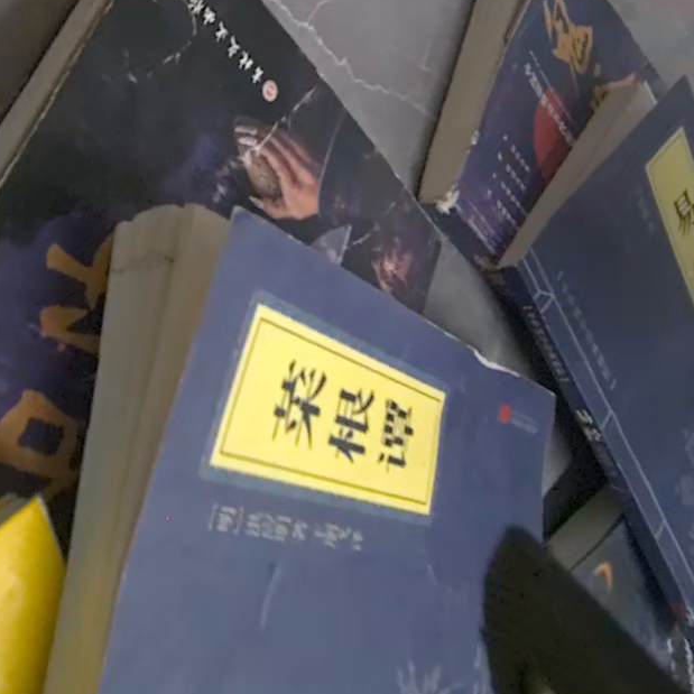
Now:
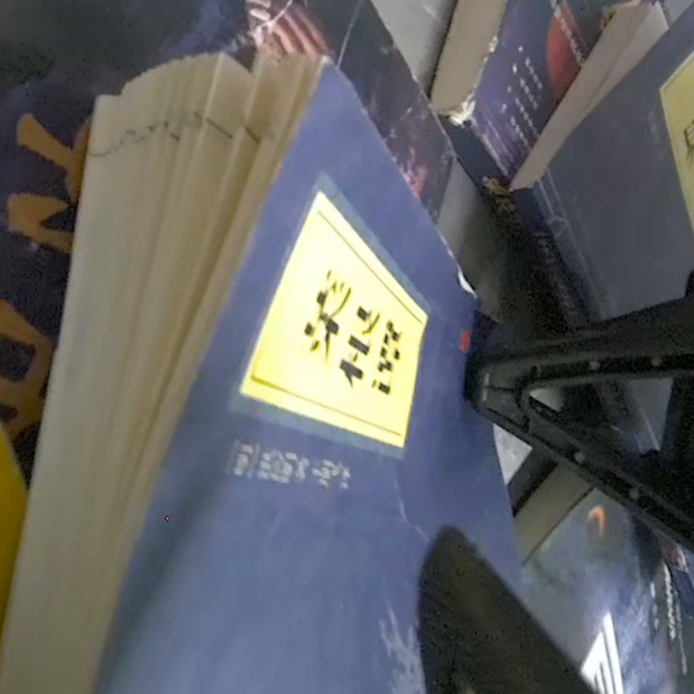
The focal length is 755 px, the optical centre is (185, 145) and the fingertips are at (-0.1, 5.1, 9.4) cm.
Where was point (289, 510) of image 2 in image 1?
[291, 565]
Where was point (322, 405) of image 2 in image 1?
[315, 475]
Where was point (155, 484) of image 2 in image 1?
[146, 539]
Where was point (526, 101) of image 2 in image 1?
[512, 184]
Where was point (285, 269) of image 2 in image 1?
[238, 367]
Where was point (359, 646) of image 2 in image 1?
[379, 683]
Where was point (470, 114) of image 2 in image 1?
[455, 202]
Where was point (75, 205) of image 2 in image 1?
[98, 314]
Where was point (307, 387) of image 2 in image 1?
[292, 460]
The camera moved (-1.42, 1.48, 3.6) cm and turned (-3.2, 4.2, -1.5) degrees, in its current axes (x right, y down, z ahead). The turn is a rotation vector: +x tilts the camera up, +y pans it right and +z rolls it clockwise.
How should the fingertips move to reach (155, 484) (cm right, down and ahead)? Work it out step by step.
Match in image 1: (146, 539)
Lens distortion: small
Corrected for the turn = (146, 539) rotated by (3.2, -4.2, 1.5) degrees = (82, 487)
Disparity in x = 82 − 155 = -73 px
Pixels from centre = 82 − 185 = -103 px
Depth = (focal length × move right − pixels from centre × move ahead) ÷ disparity = (755 × (-1.42) − (-103) × 3.6) ÷ (-73) = (-1072.1 − (-370.8)) ÷ (-73) = -701.3 ÷ (-73) = 9.6 cm
Right of the camera ≈ -0.4 cm
Down from the camera ≈ 4.0 cm
Offset = (right, down, depth) − fingertips = (-0.4, 4.0, 9.6) − (-0.1, 5.1, 9.4) = (-0.3, -1.1, 0.2) cm
Between the fingers? maybe
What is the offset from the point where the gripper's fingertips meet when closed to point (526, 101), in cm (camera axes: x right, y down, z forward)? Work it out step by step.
Match in image 1: (512, 184)
Lens distortion: small
Corrected for the turn = (512, 184) rotated by (3.2, -4.2, 1.5) degrees = (447, 149)
Disparity in x = 447 − 526 = -79 px
Pixels from centre = 447 − 185 = 262 px
Depth = (focal length × move right − pixels from centre × move ahead) ÷ disparity = (755 × (-1.42) − 262 × 3.6) ÷ (-79) = (-1072.1 − 943.2) ÷ (-79) = -2015.3 ÷ (-79) = 25.5 cm
Right of the camera = (x − centre x) × depth ÷ focal length = (526 − 185) × 25.5 ÷ 755 = 11.5 cm
Down from the camera = (y − centre y) × depth ÷ focal length = (101 − 145) × 25.5 ÷ 755 = -1.5 cm
Offset = (right, down, depth) − fingertips = (11.5, -1.5, 25.5) − (-0.1, 5.1, 9.4) = (11.6, -6.6, 16.1) cm
Between the fingers? no
